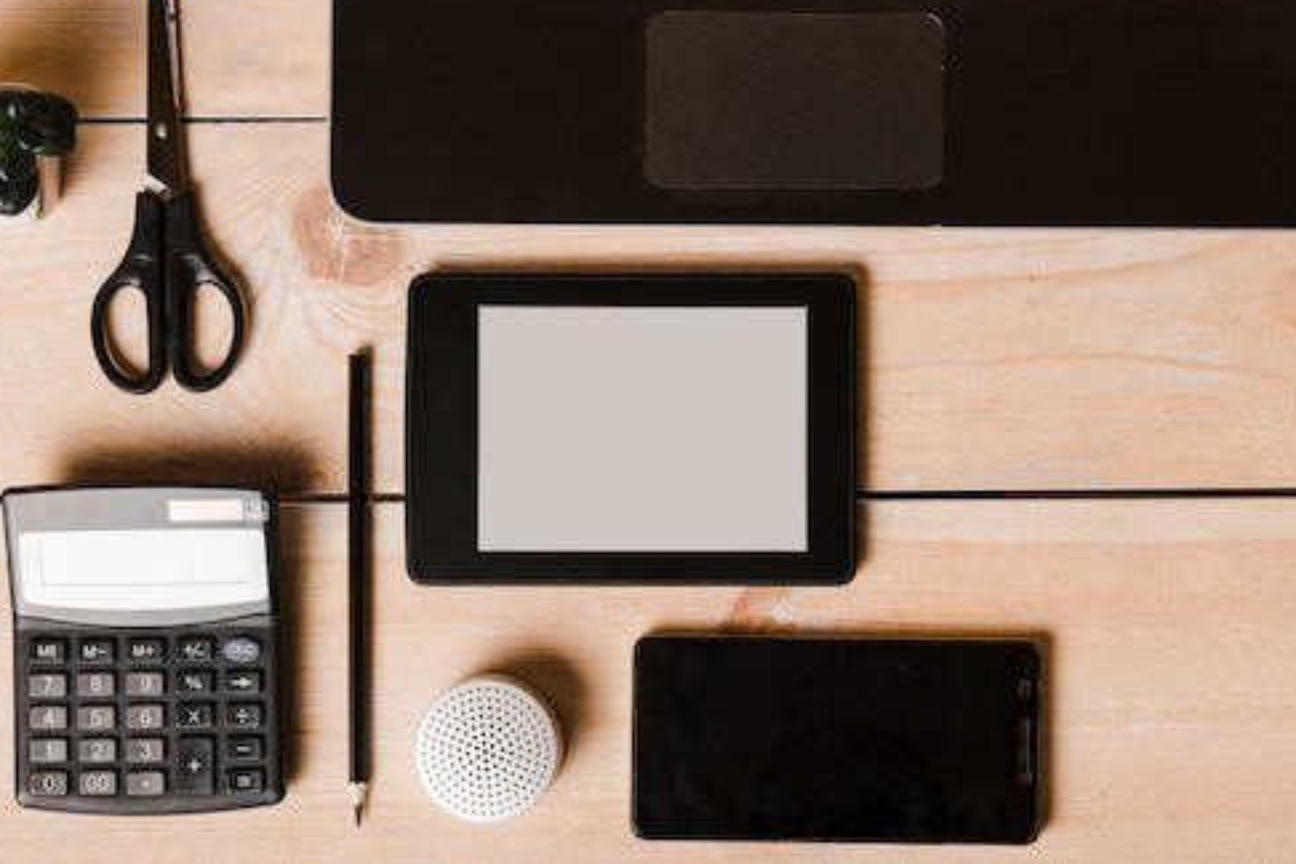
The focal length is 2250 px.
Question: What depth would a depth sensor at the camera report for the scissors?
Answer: I'd estimate 849 millimetres.

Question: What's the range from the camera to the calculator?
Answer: Approximately 827 millimetres.

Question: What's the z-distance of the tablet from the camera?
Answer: The camera is 844 millimetres from the tablet.

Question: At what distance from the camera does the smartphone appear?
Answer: The camera is 847 millimetres from the smartphone.

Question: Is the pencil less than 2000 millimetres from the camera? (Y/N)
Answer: Y.

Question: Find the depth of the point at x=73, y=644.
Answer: About 829 millimetres from the camera.

